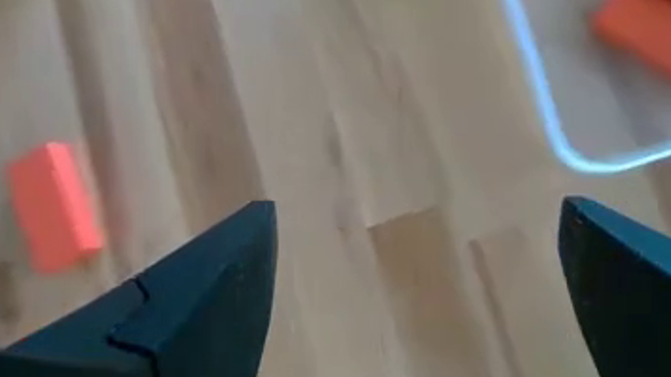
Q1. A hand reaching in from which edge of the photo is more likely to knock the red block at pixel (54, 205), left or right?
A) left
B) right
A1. A

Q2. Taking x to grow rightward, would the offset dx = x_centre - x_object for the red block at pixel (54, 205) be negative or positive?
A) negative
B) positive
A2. B

